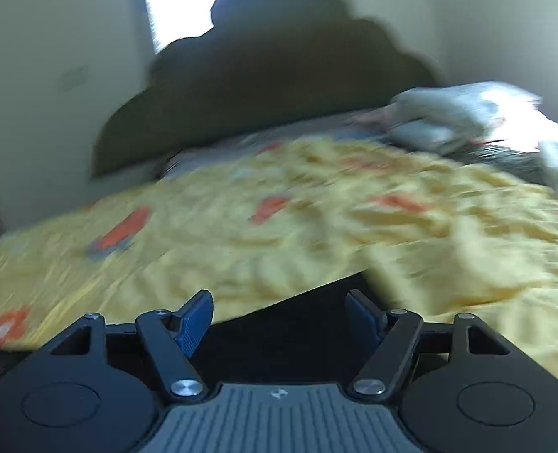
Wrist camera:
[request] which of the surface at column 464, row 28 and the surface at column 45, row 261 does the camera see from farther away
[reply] the surface at column 464, row 28
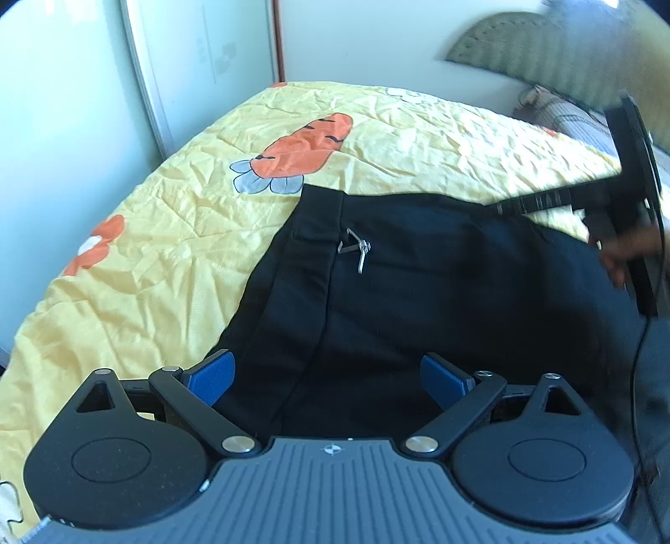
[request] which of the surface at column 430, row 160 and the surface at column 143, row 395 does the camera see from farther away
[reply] the surface at column 430, row 160
